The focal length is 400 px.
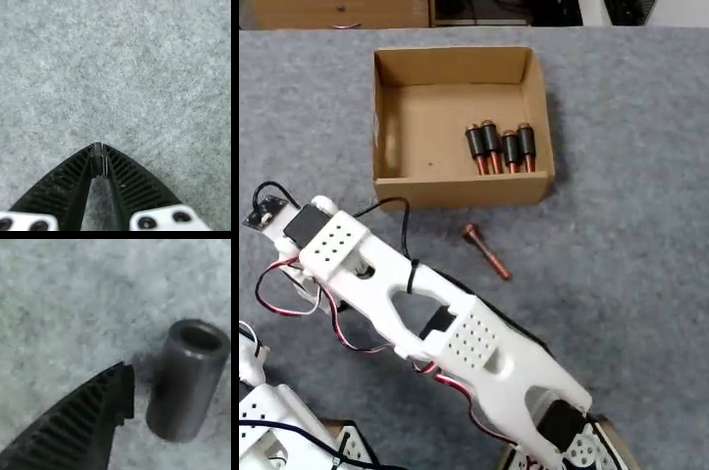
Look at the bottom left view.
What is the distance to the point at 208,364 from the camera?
0.322ft

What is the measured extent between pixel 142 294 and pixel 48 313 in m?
0.027

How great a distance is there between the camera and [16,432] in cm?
14.4

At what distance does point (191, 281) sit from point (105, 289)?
23mm

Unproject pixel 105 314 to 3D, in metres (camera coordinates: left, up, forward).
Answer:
(0.003, 0.011, 0.112)

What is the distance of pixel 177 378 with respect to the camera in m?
0.102

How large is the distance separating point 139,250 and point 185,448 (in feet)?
0.246

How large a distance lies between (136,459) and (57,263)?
78 millimetres

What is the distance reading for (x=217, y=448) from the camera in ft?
0.455

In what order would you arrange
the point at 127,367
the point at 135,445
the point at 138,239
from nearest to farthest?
the point at 138,239, the point at 127,367, the point at 135,445

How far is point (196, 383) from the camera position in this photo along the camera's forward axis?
0.332 ft

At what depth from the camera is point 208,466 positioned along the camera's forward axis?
0.475ft

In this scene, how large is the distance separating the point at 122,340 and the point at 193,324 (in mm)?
22

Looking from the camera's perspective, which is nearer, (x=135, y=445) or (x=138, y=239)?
(x=138, y=239)

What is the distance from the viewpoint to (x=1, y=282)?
0.110 m

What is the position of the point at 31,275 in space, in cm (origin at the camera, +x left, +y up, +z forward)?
(2.2, 2.1, 10.7)

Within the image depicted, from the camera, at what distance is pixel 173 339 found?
0.331ft

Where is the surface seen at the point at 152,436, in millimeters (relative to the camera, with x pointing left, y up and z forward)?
(-13, -28, 139)

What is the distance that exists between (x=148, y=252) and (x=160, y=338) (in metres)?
0.026

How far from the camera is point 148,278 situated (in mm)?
103

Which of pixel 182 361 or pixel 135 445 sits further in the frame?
pixel 135 445

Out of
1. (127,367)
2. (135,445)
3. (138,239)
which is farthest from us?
(135,445)
